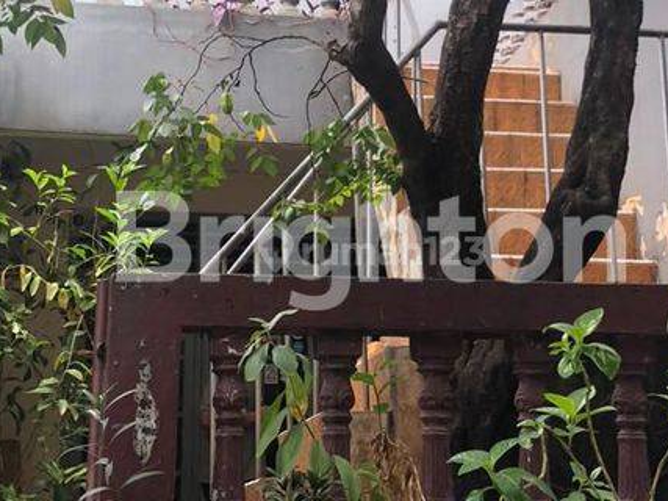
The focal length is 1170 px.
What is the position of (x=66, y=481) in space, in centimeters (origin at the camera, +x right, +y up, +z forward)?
(-78, -67, 341)

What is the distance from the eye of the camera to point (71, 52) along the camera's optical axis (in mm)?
5381

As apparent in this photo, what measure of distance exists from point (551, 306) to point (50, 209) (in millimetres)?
3326

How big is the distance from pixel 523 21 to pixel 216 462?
404cm

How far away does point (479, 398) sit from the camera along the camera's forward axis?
262 cm

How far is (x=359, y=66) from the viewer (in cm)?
254

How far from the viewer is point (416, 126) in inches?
106

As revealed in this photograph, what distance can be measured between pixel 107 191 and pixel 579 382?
4.13m

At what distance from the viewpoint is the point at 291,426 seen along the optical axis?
183 centimetres

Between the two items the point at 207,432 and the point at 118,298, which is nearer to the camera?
the point at 118,298

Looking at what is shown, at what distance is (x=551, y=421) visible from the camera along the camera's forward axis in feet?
6.79

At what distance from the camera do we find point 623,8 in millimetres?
2767

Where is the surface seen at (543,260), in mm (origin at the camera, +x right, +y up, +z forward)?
(494, -24, 2732)

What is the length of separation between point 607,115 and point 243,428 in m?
1.39

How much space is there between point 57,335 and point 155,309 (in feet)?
14.5

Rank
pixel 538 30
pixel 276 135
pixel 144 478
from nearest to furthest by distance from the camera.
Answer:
1. pixel 144 478
2. pixel 538 30
3. pixel 276 135

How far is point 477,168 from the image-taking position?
2.81 meters

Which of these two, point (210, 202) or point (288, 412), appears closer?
point (288, 412)

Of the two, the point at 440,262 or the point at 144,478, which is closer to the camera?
the point at 144,478

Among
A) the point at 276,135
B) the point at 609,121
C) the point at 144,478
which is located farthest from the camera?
the point at 276,135

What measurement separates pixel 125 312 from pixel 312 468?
35cm

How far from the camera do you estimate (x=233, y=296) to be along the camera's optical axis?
1.72m

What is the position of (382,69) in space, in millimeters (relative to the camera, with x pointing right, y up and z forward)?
(107, 399, 2574)
